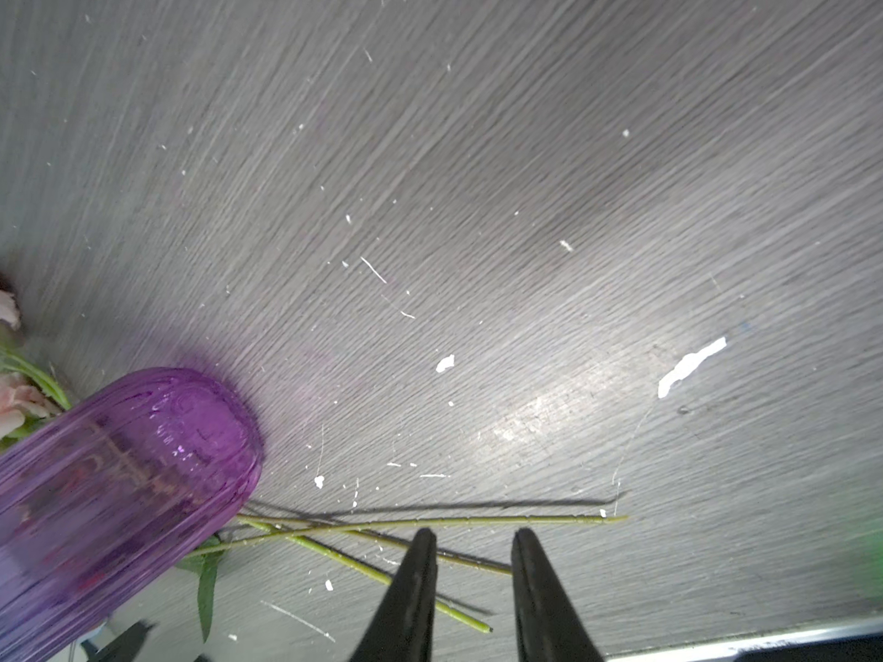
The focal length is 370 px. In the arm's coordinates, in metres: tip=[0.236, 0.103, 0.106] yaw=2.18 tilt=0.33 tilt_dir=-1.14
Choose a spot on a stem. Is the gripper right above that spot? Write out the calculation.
Stem: at (307, 543)
Going straight down, the gripper lands at: (540, 366)
Gap right in the image ~ -0.164 m
Gap up in the image ~ -0.166 m
Image right, in the arm's axes = (cos(yaw), sin(yaw)) = (cos(2.18), sin(2.18)) = (-0.572, 0.820)
Image up, in the arm's axes = (-sin(yaw), cos(yaw)) = (-0.820, -0.572)
Move = gap right * image right + gap up * image up = -0.164 * (-0.572, 0.820) + (-0.166) * (-0.820, -0.572) = (0.230, -0.040) m
Goal = tip + move = (0.236, 0.103) + (0.230, -0.040) = (0.466, 0.063) m
Distance to move = sqrt(0.230**2 + (-0.040)**2) = 0.233 m
Lined up (within 0.02 m)? 0.233 >= 0.02, so no
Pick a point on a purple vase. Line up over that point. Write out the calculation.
Purple vase: at (105, 495)
Going straight down, the gripper lands at: (540, 366)
Gap right in the image ~ -0.204 m
Gap up in the image ~ -0.062 m
Image right, in the arm's axes = (cos(yaw), sin(yaw)) = (cos(2.18), sin(2.18)) = (-0.572, 0.820)
Image up, in the arm's axes = (-sin(yaw), cos(yaw)) = (-0.820, -0.572)
Move = gap right * image right + gap up * image up = -0.204 * (-0.572, 0.820) + (-0.062) * (-0.820, -0.572) = (0.168, -0.132) m
Goal = tip + move = (0.236, 0.103) + (0.168, -0.132) = (0.404, -0.029) m
Distance to move = sqrt(0.168**2 + (-0.132)**2) = 0.214 m
Already lined up (within 0.02 m)? 0.214 >= 0.02, so no
